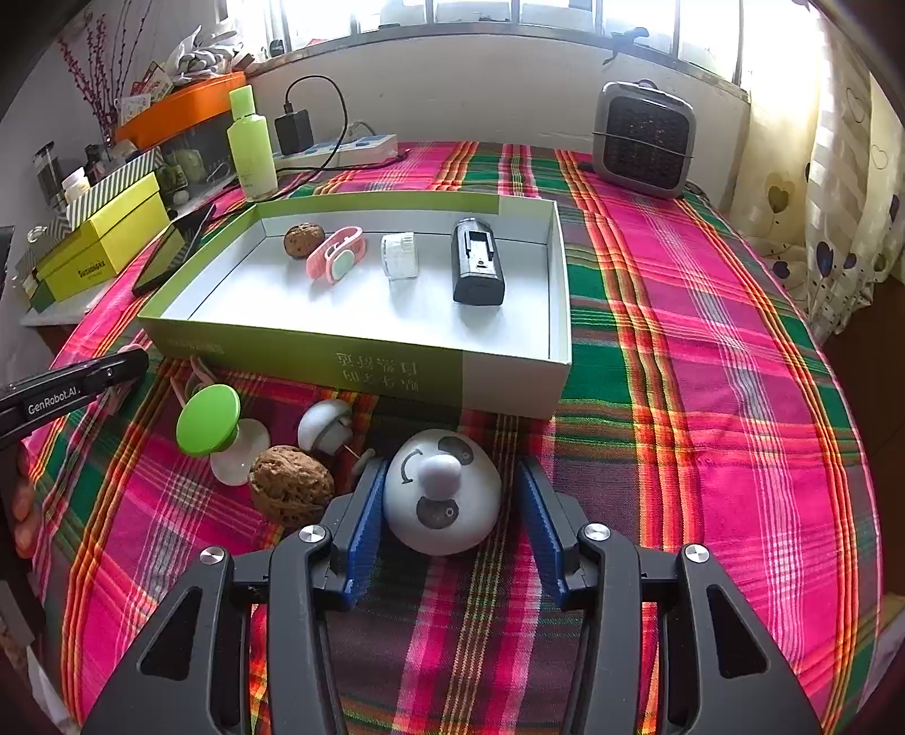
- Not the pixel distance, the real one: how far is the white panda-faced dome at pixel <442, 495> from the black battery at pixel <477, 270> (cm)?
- ~11.6 cm
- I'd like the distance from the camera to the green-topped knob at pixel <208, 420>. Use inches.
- ~4.4 in
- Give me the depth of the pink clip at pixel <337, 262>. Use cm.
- ~19.7 cm
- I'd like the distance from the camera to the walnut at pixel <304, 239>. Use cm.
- ~20.9 cm
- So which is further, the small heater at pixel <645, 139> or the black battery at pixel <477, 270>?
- The small heater
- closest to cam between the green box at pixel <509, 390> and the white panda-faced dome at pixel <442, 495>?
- The white panda-faced dome
